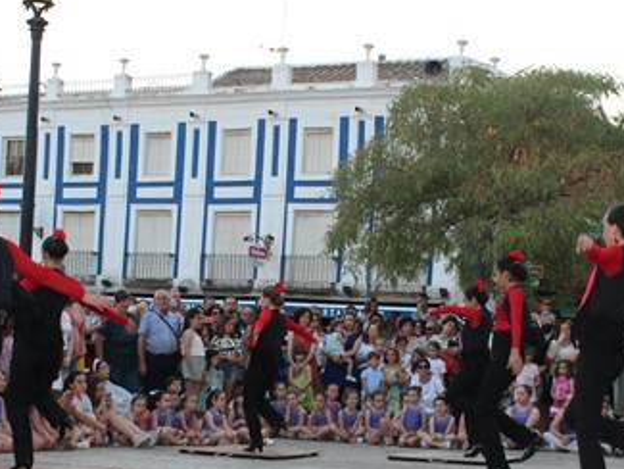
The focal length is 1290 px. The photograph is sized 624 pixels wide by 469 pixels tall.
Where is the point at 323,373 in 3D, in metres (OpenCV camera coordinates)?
(0.16, 1.98, 18.31)

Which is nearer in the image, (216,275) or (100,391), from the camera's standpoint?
(100,391)

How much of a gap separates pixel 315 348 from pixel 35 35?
20.8 feet

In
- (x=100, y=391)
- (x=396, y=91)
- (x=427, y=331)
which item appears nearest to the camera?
(x=100, y=391)

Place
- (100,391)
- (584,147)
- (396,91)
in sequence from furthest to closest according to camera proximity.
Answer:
(396,91) > (584,147) > (100,391)

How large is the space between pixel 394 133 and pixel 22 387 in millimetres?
18193

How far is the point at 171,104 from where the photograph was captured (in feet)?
142

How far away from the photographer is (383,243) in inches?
1091

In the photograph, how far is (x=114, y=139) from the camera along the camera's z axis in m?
43.9

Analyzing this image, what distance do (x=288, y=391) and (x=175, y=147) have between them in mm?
26710

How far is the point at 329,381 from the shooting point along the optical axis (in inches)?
719

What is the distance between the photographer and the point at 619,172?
25031 mm

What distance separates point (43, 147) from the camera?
4501 centimetres

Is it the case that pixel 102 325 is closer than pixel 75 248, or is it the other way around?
pixel 102 325

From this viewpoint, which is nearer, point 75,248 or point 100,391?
point 100,391

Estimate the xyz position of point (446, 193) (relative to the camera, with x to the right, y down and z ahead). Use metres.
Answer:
(2.82, -0.86, 27.24)

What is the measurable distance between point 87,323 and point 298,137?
25661mm

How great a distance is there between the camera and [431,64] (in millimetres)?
39453

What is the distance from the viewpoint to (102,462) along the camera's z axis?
39.5 feet

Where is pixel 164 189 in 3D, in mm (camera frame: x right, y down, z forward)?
(-4950, -1506, 43330)

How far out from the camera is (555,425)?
16.0m

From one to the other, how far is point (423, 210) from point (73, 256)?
19.5 metres

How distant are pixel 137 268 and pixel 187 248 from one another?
6.43 ft
